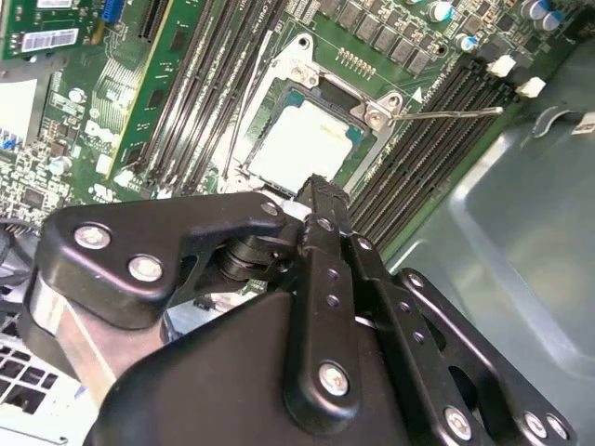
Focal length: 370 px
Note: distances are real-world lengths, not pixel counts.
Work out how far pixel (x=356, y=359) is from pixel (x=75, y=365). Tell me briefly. The distance of pixel (x=356, y=359) from pixel (x=75, y=365) is about 5.1 cm.
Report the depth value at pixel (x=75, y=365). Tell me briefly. The z-distance from the camera to pixel (x=75, y=365) is 6.5 cm.
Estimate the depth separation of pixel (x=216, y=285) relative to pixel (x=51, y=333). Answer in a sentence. From the viewpoint, pixel (x=216, y=285) is farther than pixel (x=51, y=333) by approximately 3.5 cm.
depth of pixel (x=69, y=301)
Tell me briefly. Pixel (x=69, y=301) is at a depth of 6.5 cm.
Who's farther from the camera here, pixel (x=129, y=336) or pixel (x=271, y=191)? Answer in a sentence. Measured from the camera, the farther of pixel (x=129, y=336) and pixel (x=271, y=191) is pixel (x=271, y=191).
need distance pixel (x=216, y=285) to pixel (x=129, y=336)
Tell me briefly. The distance of pixel (x=216, y=285) from pixel (x=129, y=336) is about 4.0 cm.
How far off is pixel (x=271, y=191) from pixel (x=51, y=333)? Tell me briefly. The estimated distance from pixel (x=271, y=191) to pixel (x=51, y=333) is 15.8 cm.
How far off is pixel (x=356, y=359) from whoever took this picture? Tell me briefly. The depth of pixel (x=356, y=359) is 6.9 cm.
